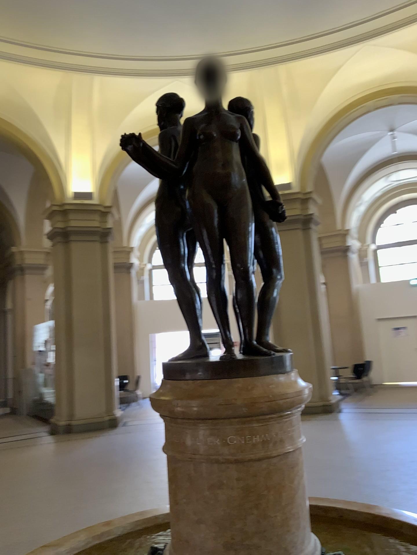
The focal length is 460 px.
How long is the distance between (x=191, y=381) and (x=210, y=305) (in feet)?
0.81

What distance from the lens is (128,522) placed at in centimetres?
220

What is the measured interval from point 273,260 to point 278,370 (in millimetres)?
463

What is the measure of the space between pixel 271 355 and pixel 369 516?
3.91 feet

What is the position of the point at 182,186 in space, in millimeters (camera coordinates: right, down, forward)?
(-92, -305, 1581)

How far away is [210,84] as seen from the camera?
148 cm

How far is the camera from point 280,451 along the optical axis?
136 centimetres

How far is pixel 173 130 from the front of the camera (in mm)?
1630

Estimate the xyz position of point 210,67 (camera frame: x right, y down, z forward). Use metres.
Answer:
(0.00, -0.67, 1.49)

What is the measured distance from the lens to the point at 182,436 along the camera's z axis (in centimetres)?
139

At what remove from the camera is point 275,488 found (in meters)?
1.33

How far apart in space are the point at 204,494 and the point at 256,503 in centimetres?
15

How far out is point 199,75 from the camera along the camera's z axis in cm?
147

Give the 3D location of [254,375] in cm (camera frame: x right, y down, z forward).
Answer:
(13, 29, 137)

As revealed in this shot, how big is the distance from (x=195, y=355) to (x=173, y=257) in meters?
0.35

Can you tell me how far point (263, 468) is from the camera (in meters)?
1.33

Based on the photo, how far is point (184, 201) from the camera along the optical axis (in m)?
1.62
